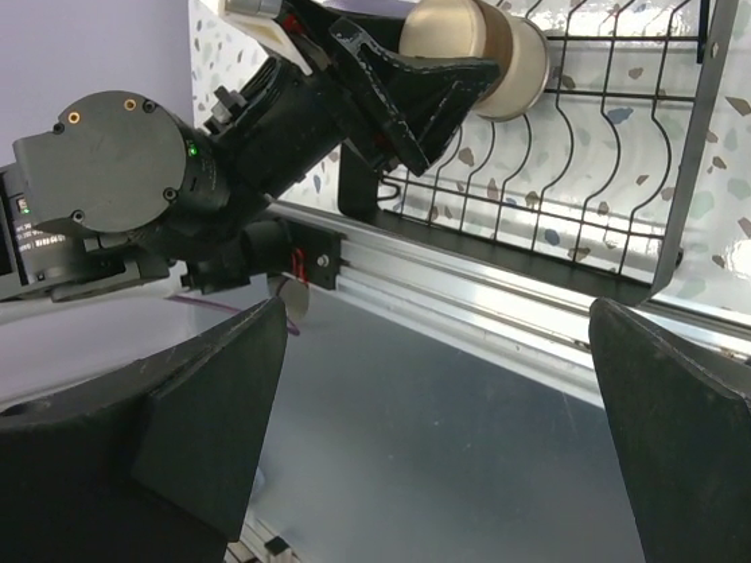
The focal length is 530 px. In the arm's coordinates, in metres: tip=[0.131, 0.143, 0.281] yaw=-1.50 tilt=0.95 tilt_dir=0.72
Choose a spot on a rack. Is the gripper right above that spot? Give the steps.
Rack: at (569, 195)
Where the gripper would land: (702, 223)
Offset right in the image ≈ -0.097 m
Offset up in the image ≈ 0.014 m
Image right, in the arm's axes = (cos(yaw), sin(yaw)) = (cos(-1.50), sin(-1.50)) = (0.071, -0.997)
Image up, in the arm's axes = (-sin(yaw), cos(yaw)) = (0.997, 0.071)
Move = offset right × image right + offset up × image up = -0.097 × (0.071, -0.997) + 0.014 × (0.997, 0.071) = (0.007, 0.098) m
Goal = tip + move = (0.131, 0.143) + (0.007, 0.098) = (0.138, 0.241) m
Distance to move = √(0.007² + 0.098²) = 0.098 m
Lined up (within 0.02 m)? 0.098 ≥ 0.02, so no
